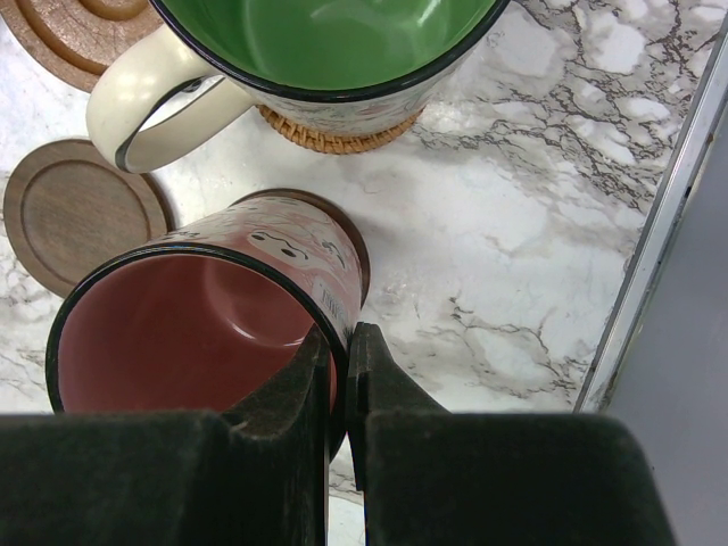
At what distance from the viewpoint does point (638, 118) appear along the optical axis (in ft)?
0.716

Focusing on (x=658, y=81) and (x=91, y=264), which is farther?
(x=91, y=264)

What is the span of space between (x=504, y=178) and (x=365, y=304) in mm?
99

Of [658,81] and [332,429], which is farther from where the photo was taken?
[658,81]

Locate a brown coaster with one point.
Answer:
(347, 228)

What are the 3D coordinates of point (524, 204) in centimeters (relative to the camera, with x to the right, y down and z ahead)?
(8.2, -3.7, 23.2)

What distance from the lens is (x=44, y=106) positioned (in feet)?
0.733

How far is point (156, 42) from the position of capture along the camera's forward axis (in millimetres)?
118

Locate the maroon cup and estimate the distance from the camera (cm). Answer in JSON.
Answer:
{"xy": [205, 331], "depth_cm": 18.4}

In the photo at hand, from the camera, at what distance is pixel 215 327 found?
0.622 ft

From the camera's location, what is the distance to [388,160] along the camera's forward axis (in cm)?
22.7

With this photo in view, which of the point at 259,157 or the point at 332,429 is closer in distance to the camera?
the point at 332,429

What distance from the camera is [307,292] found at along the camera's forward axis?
115 millimetres

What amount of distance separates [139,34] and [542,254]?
226 millimetres

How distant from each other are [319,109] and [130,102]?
53 mm

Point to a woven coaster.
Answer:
(329, 137)

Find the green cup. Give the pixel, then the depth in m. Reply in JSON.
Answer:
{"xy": [329, 46], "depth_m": 0.207}

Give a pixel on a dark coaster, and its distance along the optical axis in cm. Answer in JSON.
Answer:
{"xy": [74, 216], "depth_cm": 23.4}

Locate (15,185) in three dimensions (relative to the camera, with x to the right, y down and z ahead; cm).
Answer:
(-18.1, -4.6, 22.9)

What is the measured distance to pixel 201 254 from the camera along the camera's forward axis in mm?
113

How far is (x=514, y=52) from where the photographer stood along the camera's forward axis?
21.1 cm

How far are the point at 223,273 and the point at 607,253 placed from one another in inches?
7.74
